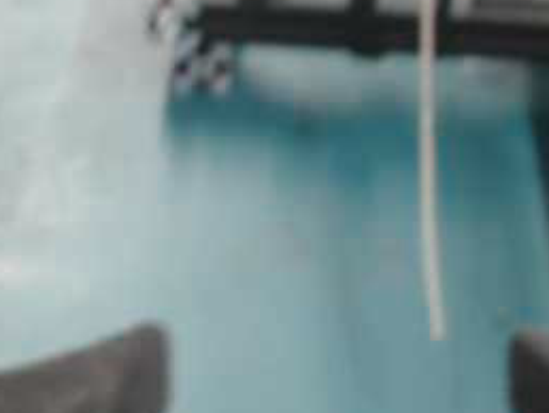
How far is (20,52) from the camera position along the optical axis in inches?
20.82

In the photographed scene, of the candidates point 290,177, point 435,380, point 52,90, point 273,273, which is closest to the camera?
point 435,380

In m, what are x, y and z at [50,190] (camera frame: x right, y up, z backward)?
(-0.077, 0.005, -0.466)

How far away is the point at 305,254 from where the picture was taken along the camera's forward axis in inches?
17.49

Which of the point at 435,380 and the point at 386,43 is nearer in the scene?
the point at 435,380

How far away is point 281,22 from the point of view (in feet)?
1.618

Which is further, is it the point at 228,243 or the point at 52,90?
the point at 52,90

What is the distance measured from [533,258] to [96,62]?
0.612 feet

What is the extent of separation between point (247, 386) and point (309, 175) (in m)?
0.101

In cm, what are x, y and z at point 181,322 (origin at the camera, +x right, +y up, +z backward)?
(-2.9, -3.6, -41.9)

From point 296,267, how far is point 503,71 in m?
0.137

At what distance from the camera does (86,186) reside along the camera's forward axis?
46.8cm

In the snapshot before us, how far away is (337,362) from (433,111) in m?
0.133

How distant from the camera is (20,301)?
0.425 m

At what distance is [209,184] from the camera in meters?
0.470

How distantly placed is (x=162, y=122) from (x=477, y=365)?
0.157m

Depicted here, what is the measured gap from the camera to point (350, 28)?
1.614ft

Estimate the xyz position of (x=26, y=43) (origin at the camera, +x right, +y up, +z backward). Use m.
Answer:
(-0.096, 0.063, -0.533)

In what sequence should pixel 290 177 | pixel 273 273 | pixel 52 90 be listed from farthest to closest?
pixel 52 90
pixel 290 177
pixel 273 273

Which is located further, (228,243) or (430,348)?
(228,243)

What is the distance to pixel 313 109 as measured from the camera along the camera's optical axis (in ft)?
1.654

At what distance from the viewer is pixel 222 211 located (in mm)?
459

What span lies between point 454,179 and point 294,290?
8.0 cm
